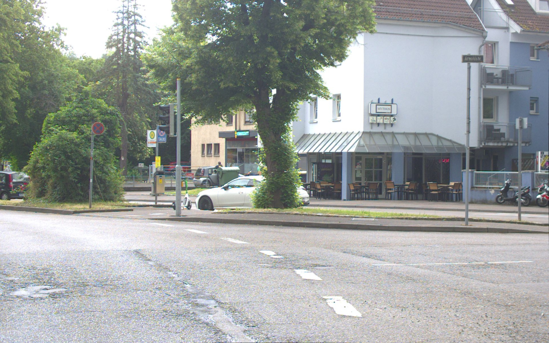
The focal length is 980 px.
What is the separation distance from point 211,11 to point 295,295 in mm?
17827

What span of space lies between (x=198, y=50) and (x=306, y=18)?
3615 mm

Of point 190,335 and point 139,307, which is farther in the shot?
point 139,307

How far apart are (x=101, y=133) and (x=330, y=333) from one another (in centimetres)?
2832

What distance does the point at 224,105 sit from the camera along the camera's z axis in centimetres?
3026

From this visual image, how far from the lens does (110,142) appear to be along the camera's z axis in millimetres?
36526

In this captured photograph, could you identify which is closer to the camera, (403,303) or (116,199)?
(403,303)

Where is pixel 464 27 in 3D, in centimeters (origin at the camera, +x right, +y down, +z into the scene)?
(960, -699, 4894)

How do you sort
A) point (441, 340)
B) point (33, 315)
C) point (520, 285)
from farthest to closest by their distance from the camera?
1. point (520, 285)
2. point (33, 315)
3. point (441, 340)

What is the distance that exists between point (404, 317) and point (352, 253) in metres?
7.48

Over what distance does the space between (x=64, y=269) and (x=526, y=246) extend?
32.4ft

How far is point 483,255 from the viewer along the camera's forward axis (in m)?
17.5

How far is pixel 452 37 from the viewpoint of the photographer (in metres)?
49.1

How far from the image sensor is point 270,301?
35.5 feet

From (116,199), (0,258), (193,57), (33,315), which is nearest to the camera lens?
(33,315)

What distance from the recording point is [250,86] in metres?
29.8

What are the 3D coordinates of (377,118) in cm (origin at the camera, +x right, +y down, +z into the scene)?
(509, -238, 4777)

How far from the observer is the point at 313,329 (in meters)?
9.07

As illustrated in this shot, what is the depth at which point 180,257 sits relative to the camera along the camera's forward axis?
15951 mm

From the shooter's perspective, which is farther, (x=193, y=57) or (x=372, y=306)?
(x=193, y=57)

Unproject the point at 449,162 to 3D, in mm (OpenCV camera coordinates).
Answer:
(9326, -279, 51593)

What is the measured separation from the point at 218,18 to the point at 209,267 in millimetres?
16140

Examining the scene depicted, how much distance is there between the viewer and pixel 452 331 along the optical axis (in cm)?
902
